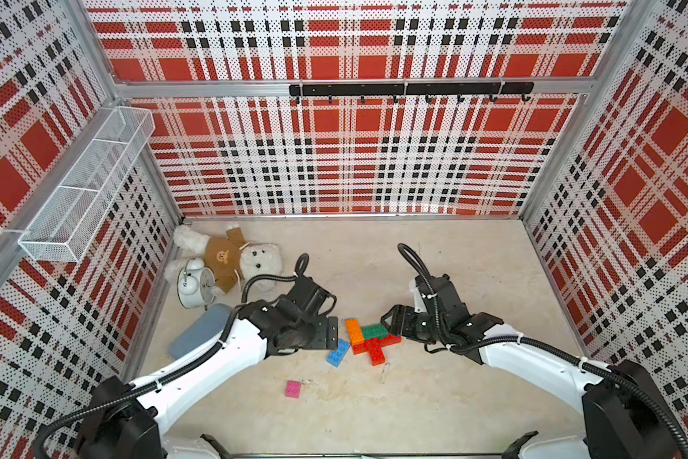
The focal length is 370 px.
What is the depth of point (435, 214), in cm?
129.6
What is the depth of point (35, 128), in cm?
69.4
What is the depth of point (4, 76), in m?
0.63
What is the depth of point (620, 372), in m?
0.46
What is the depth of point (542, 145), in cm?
106.8
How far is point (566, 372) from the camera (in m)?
0.49
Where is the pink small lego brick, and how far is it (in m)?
(292, 387), 0.862 m
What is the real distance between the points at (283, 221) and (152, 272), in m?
0.45
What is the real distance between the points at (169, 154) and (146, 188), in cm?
12.3
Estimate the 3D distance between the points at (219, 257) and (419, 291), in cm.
58.8
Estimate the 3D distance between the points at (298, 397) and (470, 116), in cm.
85.8
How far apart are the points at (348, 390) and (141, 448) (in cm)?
54.2
